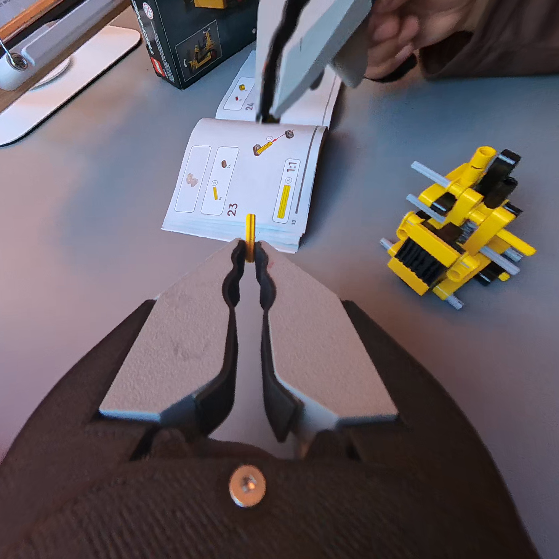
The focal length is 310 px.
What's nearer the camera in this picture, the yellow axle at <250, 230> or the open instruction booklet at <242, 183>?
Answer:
the yellow axle
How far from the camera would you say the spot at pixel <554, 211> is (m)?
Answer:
0.207 m
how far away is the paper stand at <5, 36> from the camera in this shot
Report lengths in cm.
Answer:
20.3 cm
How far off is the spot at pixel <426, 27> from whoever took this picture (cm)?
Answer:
21.2 cm
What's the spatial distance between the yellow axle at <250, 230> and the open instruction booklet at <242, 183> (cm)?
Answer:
8.3 cm
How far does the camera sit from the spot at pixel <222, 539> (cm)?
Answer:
4.5 cm
